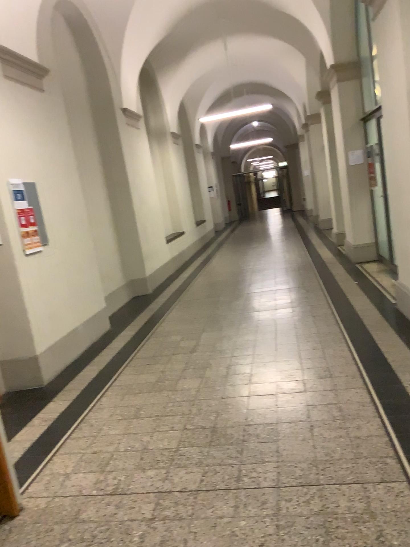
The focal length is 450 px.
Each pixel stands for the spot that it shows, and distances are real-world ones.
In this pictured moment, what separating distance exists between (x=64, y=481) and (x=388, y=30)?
4200 millimetres

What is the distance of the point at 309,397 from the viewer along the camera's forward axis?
10.1ft

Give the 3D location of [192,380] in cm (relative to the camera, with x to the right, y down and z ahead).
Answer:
(-10, 92, 370)

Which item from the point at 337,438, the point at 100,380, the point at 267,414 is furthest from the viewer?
the point at 100,380

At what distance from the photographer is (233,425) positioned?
290cm

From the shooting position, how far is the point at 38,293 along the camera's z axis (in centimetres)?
418

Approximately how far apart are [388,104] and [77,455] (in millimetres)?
3923

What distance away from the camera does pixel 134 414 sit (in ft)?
10.7

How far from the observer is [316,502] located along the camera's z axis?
6.84 feet

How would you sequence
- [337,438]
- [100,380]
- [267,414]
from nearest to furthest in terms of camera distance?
[337,438]
[267,414]
[100,380]

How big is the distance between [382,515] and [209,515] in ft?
2.52

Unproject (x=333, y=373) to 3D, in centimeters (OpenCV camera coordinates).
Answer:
(97, 80, 339)

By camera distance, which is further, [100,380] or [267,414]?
[100,380]

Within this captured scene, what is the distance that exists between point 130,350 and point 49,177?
195cm

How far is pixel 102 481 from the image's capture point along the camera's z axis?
251 cm

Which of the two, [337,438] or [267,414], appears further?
[267,414]

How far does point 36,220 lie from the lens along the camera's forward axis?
13.9 feet

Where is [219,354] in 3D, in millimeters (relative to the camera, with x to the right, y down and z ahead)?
(146, 801, 4164)

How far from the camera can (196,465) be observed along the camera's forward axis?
8.24 ft

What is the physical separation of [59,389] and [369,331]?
2723mm

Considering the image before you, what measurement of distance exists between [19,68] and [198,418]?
3.53 meters

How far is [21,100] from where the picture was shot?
4.19 meters

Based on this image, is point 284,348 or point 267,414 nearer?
point 267,414
